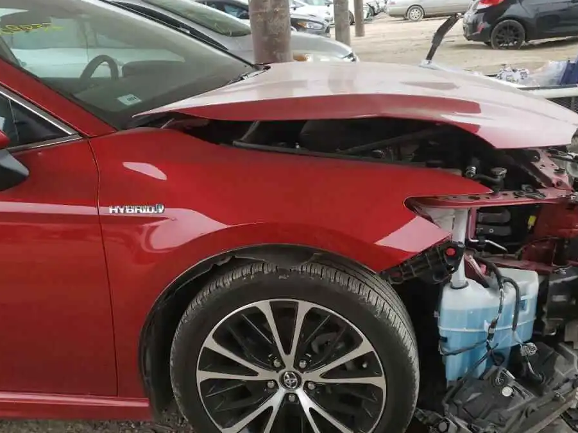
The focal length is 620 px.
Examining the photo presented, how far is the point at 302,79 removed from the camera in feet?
7.78

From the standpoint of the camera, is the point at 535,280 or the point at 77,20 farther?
the point at 77,20

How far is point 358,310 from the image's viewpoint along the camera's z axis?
1.78m

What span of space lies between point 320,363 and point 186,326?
422 millimetres

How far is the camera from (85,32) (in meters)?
2.55

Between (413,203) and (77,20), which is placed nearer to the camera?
(413,203)

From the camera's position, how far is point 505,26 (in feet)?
40.5

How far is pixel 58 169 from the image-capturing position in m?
1.81

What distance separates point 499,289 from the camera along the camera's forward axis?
1.92 metres

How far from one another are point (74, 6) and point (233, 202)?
1.39 m

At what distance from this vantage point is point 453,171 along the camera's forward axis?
1863 mm

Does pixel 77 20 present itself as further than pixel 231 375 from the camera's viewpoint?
Yes

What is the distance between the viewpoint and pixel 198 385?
1939 millimetres

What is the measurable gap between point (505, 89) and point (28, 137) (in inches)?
69.0

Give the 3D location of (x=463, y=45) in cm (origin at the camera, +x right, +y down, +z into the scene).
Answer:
(398, -389, 1439)

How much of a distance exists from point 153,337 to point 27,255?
45cm

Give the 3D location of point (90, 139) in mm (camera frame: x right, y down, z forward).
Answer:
(-587, -226, 1842)

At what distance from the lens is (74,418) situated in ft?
6.67

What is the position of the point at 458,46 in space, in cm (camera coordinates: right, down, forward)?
(386, -388, 1438)

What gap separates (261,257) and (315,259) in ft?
0.53

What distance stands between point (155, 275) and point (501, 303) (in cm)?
105
